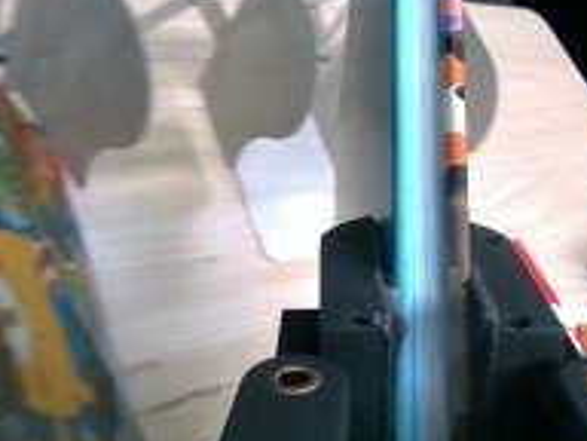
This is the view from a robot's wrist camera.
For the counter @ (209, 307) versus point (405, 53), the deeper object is the counter @ (209, 307).
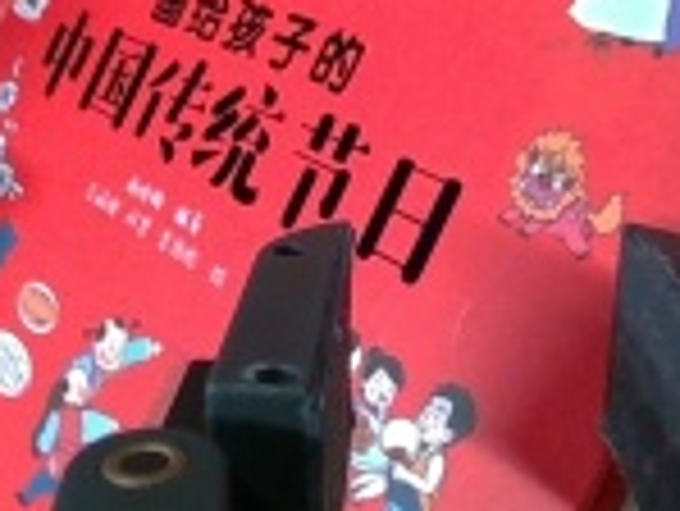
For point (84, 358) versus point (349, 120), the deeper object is point (84, 358).
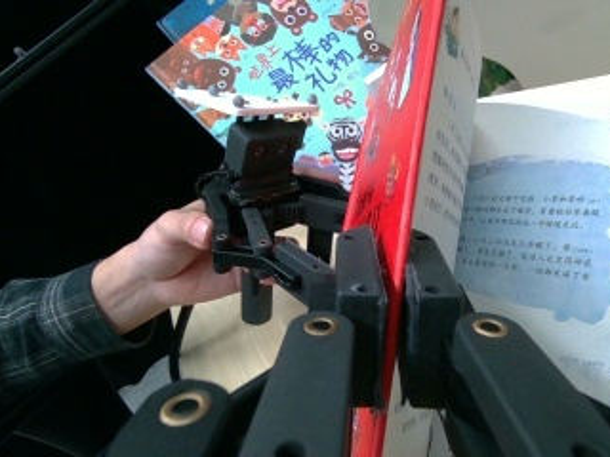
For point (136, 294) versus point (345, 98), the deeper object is point (345, 98).
